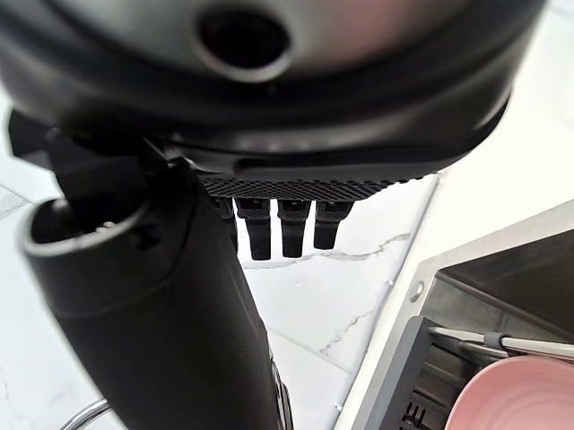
Q1. Guess how far the point at (504, 130) is from the lens. Reply in plain English.
A1. As far as I can tell, the point at (504, 130) is 370mm from the camera.

Q2. Estimate the true distance between the point at (22, 361) and the point at (114, 182). Reply in plain English.
A2. A string stretched from the point at (22, 361) to the point at (114, 182) would measure 596mm.

Q3. From the camera, how far is the point at (526, 19)? Reply in plain English.
A3. The depth of the point at (526, 19) is 42mm.

Q4. Estimate depth: the point at (27, 413). Reply in plain English.
A4. The point at (27, 413) sits 413mm from the camera.

Q5. What depth does the camera see the point at (392, 193) at? Reply in plain English.
A5. As far as I can tell, the point at (392, 193) is 506mm from the camera.

